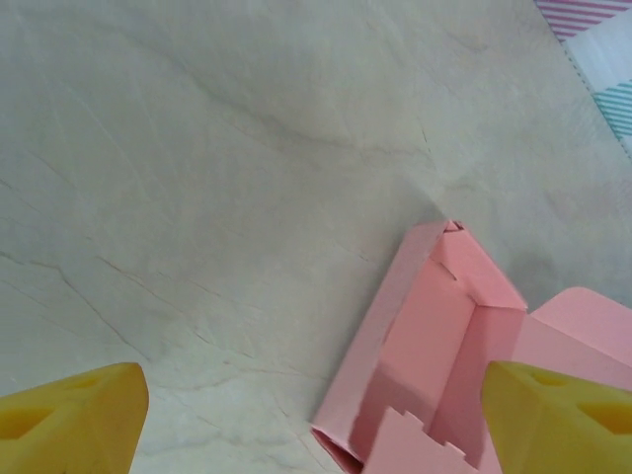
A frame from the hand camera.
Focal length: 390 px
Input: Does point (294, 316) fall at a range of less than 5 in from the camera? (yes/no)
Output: no
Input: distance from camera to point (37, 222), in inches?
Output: 6.5 in
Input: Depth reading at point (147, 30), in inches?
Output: 7.7 in
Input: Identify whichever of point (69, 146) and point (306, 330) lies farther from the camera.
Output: point (306, 330)
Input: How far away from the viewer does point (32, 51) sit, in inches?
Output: 6.7 in
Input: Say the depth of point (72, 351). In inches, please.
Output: 6.6 in
